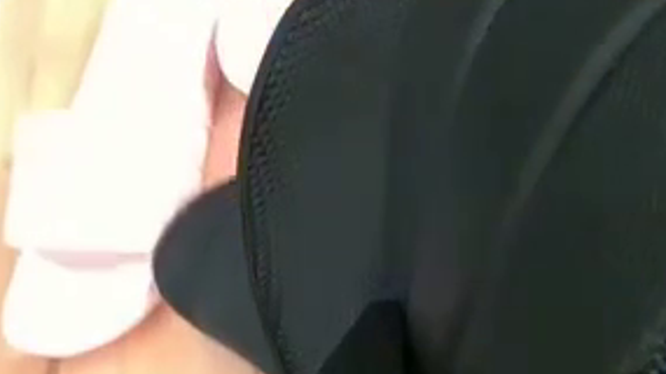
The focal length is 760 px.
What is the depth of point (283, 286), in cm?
13.7
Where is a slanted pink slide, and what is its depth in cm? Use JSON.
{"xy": [111, 155], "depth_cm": 38.6}
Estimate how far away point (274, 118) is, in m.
0.147
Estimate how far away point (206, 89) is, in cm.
42.6
